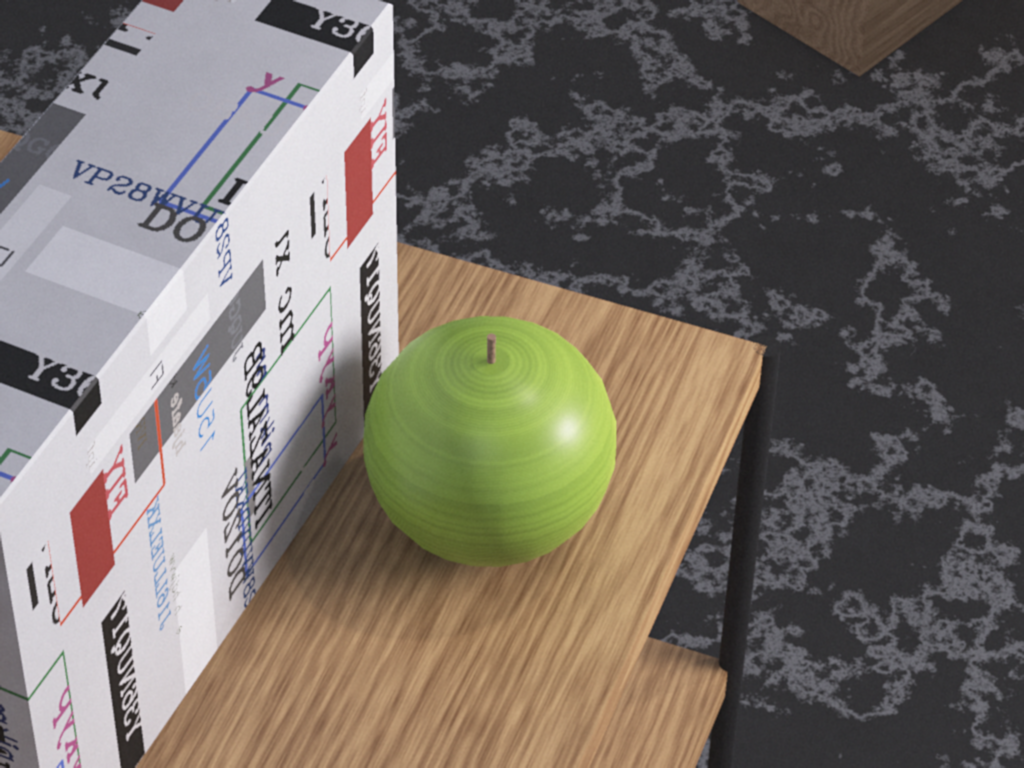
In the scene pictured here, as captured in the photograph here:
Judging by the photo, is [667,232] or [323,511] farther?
[667,232]

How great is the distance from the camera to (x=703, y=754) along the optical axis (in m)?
2.180

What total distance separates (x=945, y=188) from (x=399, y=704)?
5.794ft

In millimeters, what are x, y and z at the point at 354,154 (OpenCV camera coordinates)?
(-45, -65, 863)

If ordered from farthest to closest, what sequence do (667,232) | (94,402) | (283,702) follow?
(667,232)
(283,702)
(94,402)

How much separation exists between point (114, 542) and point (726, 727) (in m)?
0.386

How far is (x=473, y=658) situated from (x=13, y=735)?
0.155 meters

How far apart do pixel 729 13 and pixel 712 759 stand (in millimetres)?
1664

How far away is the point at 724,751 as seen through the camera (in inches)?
44.77

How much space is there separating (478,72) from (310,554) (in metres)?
1.784

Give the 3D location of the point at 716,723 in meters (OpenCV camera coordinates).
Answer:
(0.076, 0.125, 1.127)

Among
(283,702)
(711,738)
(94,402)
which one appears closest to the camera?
(94,402)

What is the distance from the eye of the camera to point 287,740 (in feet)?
2.866

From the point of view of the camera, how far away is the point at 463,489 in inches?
34.34

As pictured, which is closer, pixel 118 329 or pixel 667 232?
pixel 118 329

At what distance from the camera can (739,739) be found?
219.0 cm

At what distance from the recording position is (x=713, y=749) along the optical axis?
44.83 inches

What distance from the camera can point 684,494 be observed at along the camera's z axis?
0.939 meters

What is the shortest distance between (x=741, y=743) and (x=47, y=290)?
147.0cm

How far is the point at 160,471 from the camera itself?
81.0 centimetres

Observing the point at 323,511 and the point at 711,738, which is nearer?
the point at 323,511

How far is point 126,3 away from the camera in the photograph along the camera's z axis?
2.730m

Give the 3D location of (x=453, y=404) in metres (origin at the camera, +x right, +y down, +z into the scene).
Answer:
(-0.017, 0.006, 0.873)
